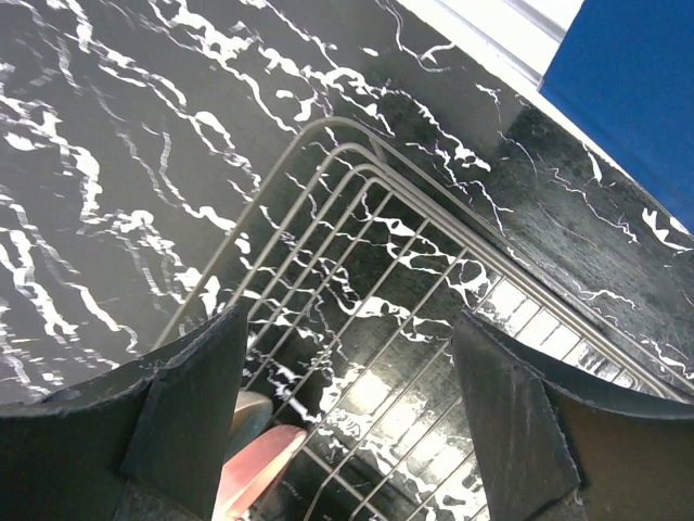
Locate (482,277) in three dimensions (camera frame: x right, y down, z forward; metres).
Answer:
(0.090, 0.008, 0.294)

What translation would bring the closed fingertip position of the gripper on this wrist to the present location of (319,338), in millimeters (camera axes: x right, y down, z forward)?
(-23, 37, 179)

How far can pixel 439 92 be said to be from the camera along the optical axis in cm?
28.8

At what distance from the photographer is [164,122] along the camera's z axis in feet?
1.118

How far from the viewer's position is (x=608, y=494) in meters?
0.061

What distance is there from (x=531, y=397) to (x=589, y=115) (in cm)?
22.1

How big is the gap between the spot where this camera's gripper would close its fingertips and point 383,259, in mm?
164

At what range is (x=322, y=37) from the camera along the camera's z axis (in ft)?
0.993

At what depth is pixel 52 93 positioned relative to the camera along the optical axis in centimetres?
36.4

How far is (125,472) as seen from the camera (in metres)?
0.071

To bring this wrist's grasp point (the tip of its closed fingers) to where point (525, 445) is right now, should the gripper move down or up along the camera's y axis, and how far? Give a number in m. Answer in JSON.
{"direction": "down", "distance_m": 0.018}

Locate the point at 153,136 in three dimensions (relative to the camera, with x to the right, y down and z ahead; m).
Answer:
(-0.162, -0.105, 0.345)

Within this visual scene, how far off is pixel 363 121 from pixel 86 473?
27.9 centimetres

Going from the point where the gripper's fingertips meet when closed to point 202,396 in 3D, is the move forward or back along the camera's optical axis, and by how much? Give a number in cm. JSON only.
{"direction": "back", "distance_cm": 4.4}

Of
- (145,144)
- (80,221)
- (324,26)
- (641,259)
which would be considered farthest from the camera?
(80,221)

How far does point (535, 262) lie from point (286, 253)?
17.8 cm

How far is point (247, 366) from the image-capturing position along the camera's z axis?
34.6 centimetres

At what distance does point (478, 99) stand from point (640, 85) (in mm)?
111

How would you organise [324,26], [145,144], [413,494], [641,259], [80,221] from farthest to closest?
[80,221]
[145,144]
[413,494]
[324,26]
[641,259]

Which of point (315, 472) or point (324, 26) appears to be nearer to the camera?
point (324, 26)

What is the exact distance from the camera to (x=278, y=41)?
31.1 centimetres

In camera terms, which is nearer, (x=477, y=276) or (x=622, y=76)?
(x=622, y=76)

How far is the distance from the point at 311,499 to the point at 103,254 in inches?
10.80

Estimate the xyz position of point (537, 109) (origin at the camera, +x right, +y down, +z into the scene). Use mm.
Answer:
(121, -101, 274)

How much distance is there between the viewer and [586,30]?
0.589ft

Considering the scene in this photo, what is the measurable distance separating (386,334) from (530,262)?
0.370 feet

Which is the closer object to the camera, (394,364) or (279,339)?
(394,364)
